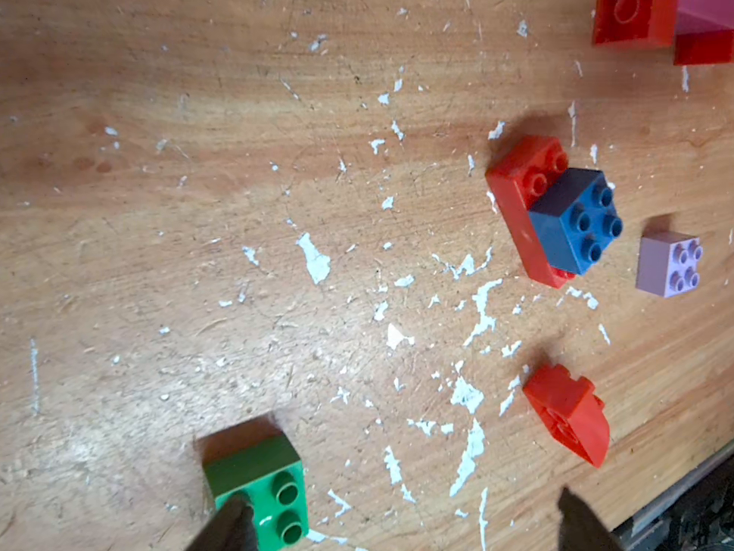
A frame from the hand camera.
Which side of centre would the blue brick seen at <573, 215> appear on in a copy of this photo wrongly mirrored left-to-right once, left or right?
left
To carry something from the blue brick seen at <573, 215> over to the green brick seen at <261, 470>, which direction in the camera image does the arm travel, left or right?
left
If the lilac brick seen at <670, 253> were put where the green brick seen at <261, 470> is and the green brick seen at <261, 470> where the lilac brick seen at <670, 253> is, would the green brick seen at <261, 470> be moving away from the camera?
yes
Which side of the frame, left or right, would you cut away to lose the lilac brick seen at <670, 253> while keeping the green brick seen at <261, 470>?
right
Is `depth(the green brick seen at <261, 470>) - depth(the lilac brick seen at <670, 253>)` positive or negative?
negative
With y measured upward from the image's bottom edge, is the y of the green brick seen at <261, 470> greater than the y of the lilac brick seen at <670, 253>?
no
